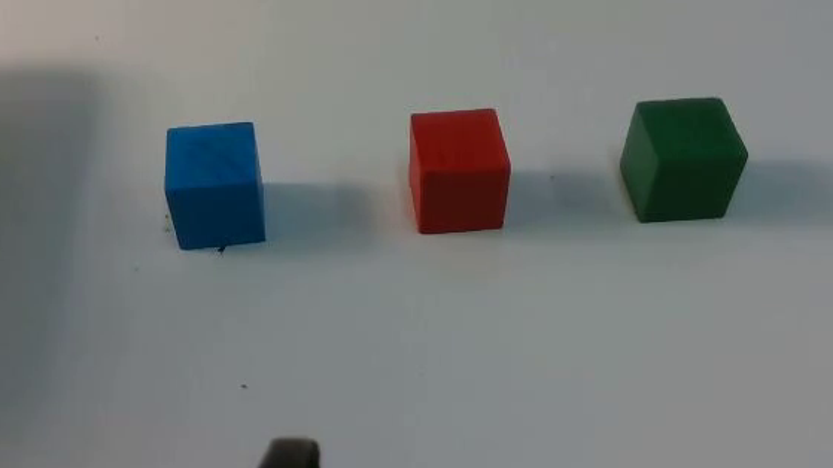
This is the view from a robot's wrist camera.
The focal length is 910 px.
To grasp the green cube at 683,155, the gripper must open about 7.4 centimeters.
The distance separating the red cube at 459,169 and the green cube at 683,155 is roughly 11.5 centimeters.
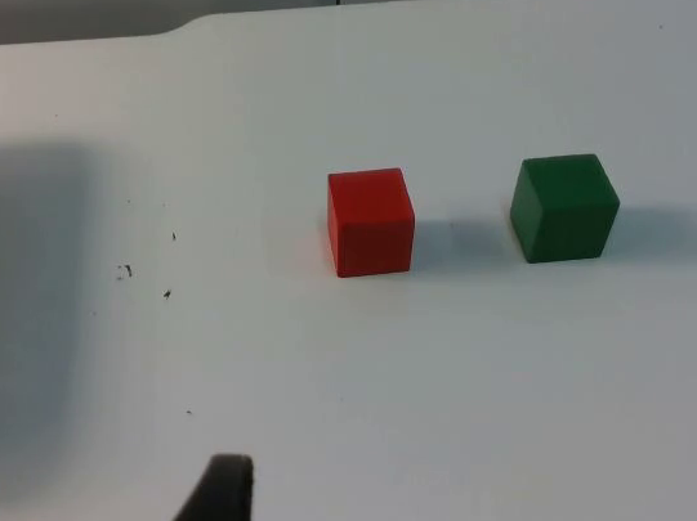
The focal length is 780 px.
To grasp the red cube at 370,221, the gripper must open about 5.2 centimeters.
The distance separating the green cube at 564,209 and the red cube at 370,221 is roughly 11.6 centimeters.
